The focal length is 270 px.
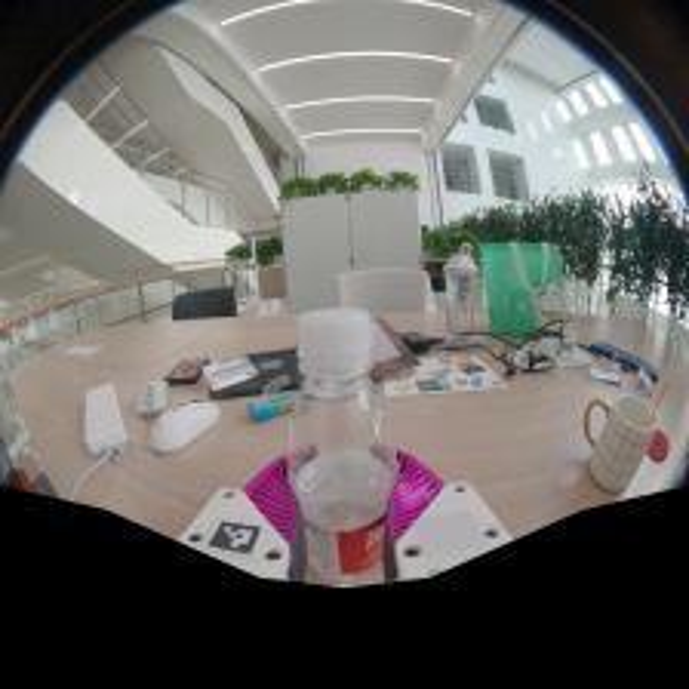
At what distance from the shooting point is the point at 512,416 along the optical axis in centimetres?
30.9

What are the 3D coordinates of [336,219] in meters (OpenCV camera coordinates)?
(-0.104, -1.364, 2.765)

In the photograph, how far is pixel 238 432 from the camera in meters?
0.310

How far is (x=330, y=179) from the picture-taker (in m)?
2.714

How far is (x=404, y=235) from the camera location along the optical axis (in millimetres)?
2743

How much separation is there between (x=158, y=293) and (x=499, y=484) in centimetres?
425.7

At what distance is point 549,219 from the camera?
90.93 inches

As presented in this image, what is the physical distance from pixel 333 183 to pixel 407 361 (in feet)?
9.649

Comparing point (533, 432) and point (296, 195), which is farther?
point (296, 195)

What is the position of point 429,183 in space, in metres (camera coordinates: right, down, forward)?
(2.062, -3.981, 5.596)

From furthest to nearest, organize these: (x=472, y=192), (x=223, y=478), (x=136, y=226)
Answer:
(x=472, y=192) → (x=136, y=226) → (x=223, y=478)

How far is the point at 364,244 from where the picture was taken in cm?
282.1

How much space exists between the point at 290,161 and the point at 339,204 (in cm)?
476.0

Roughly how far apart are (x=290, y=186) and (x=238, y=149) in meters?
2.603

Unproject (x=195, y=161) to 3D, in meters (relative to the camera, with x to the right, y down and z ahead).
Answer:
(-3.034, -3.650, 3.771)

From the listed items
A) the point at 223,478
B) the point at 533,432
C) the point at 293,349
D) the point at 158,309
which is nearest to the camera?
the point at 223,478

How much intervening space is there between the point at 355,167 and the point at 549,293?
676.4 cm

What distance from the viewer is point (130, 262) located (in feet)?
8.050

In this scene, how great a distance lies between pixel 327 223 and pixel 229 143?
125.82 inches

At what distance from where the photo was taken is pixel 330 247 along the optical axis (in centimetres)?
285.5

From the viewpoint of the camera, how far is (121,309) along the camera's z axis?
2428 millimetres

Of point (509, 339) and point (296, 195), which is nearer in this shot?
point (509, 339)

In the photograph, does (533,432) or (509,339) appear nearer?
(533,432)
